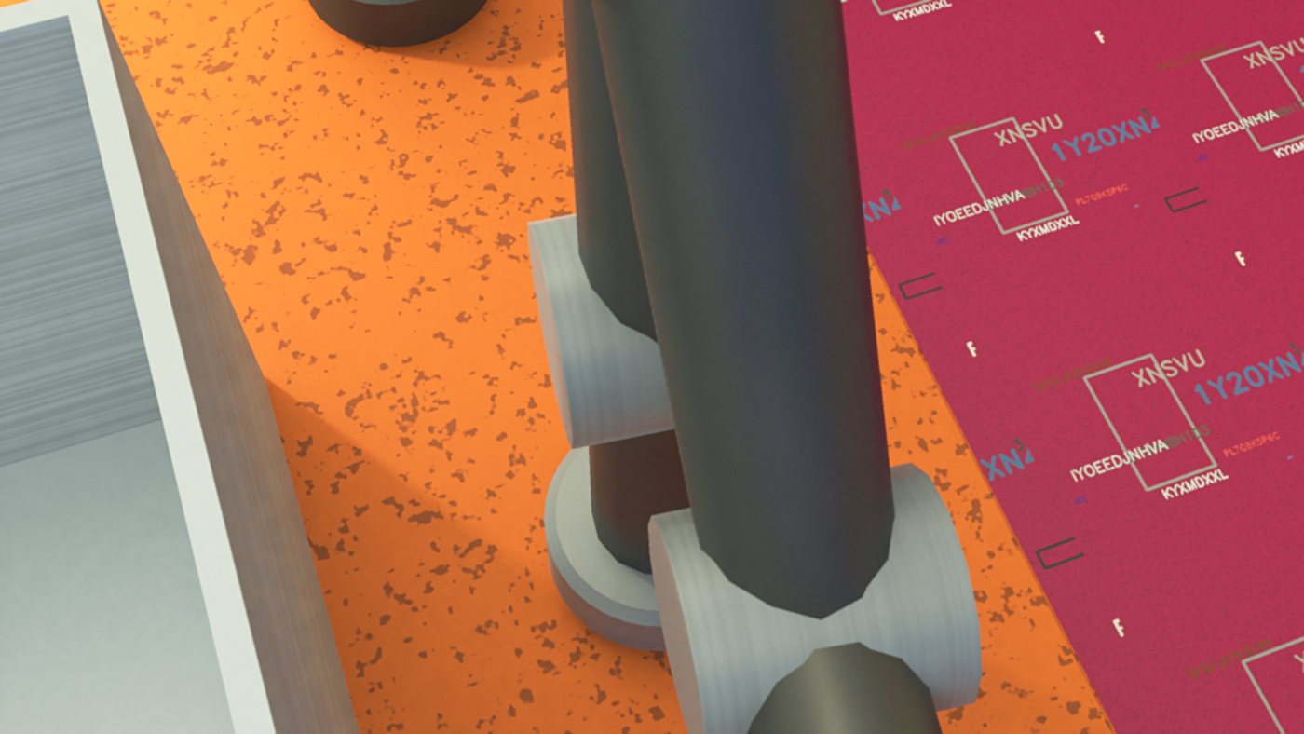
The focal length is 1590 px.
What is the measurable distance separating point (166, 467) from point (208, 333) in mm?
165

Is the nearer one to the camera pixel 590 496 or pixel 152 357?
pixel 152 357

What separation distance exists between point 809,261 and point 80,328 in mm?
308

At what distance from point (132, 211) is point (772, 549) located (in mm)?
171

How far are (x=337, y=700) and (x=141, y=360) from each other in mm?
146

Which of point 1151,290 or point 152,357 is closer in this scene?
point 152,357

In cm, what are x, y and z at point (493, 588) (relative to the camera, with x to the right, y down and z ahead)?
(-5.7, 7.9, 56.6)

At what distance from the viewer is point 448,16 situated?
666 mm

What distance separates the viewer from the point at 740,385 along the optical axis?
32.1 centimetres

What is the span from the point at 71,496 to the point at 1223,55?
47.70 inches

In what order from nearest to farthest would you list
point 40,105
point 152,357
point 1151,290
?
point 152,357
point 40,105
point 1151,290

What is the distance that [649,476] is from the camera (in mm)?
460

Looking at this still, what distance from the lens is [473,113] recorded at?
66.2cm

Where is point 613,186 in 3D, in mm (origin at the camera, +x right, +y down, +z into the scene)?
(-8, -39, 344)

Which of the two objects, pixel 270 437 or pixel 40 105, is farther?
pixel 270 437

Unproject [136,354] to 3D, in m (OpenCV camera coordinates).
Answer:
(-0.178, -0.004, 0.548)

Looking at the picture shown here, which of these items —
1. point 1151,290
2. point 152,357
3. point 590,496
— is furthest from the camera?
point 1151,290

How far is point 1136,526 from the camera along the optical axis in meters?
1.254

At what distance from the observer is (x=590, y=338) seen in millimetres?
388

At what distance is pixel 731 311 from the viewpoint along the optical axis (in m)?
0.311

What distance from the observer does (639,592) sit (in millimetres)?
529

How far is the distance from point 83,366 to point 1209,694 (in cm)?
92.6

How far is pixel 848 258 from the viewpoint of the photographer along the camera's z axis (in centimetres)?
31.5
